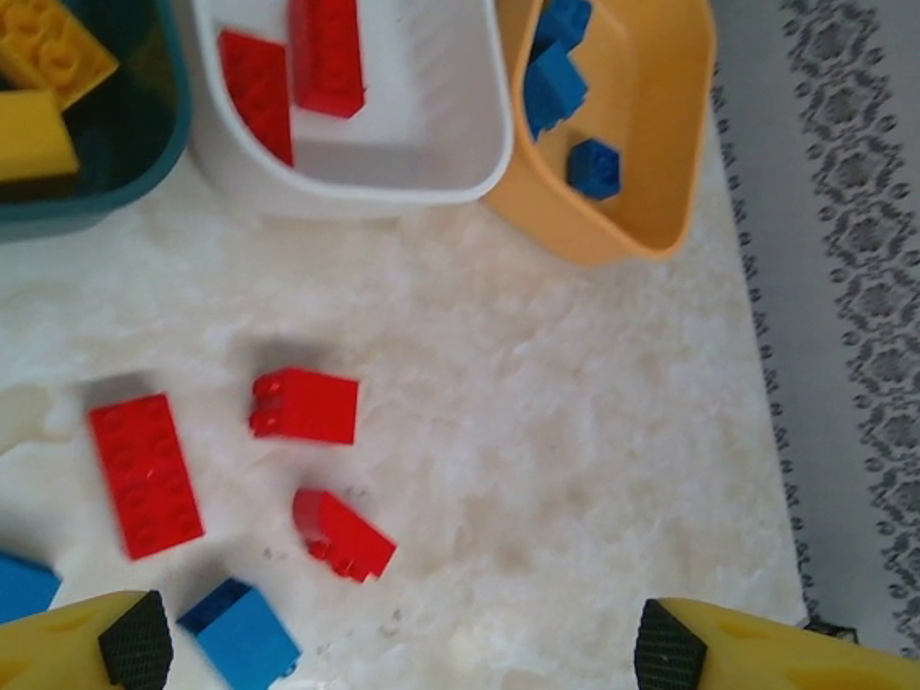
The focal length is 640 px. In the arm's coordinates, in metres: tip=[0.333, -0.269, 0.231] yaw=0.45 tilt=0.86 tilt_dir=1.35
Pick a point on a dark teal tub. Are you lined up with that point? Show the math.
Dark teal tub: pixel (128, 129)
Where the gripper would land if it went straight down: (104, 547)
Error right in the image ≈ -0.009 m, ignoring height (the point only appears right of the landing spot because of the viewpoint)
Error up in the image ≈ 0.177 m
Image right, in the arm's axes = (cos(yaw), sin(yaw)) = (cos(0.45), sin(0.45)) = (0.900, 0.435)
Image up, in the arm's axes = (-sin(yaw), cos(yaw)) = (-0.435, 0.900)
Move = error right × image right + error up × image up = -0.009 × (0.900, 0.435) + 0.177 × (-0.435, 0.900) = (-0.085, 0.155) m
New position = tip + move = (0.333, -0.269) + (-0.085, 0.155) = (0.248, -0.114) m
Distance to move = √((-0.085)² + 0.155²) = 0.177 m
Lined up (within 0.02 m)? 0.177 ≥ 0.02, so no
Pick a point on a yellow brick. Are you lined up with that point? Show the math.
Yellow brick: pixel (4, 148)
Where the gripper would land if it went straight down: (104, 547)
Error right in the image ≈ -0.053 m
Error up in the image ≈ 0.145 m
Image right, in the arm's axes = (cos(yaw), sin(yaw)) = (cos(0.45), sin(0.45)) = (0.900, 0.435)
Image up, in the arm's axes = (-sin(yaw), cos(yaw)) = (-0.435, 0.900)
Move = error right × image right + error up × image up = -0.053 × (0.900, 0.435) + 0.145 × (-0.435, 0.900) = (-0.111, 0.107) m
New position = tip + move = (0.333, -0.269) + (-0.111, 0.107) = (0.222, -0.162) m
Distance to move = √((-0.111)² + 0.107²) = 0.154 m
Lined up (within 0.02 m)? 0.154 ≥ 0.02, so no
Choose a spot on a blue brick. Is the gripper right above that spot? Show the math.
Blue brick: pixel (234, 624)
Where the gripper would land if it went straight down: (104, 547)
Error right in the image ≈ 0.046 m
Error up in the image ≈ -0.030 m
Image right, in the arm's axes = (cos(yaw), sin(yaw)) = (cos(0.45), sin(0.45)) = (0.900, 0.435)
Image up, in the arm's axes = (-sin(yaw), cos(yaw)) = (-0.435, 0.900)
Move = error right × image right + error up × image up = 0.046 × (0.900, 0.435) + (-0.030) × (-0.435, 0.900) = (0.054, -0.007) m
New position = tip + move = (0.333, -0.269) + (0.054, -0.007) = (0.387, -0.276) m
Distance to move = √(0.054² + (-0.007)²) = 0.054 m
Lined up (within 0.02 m)? 0.054 ≥ 0.02, so no
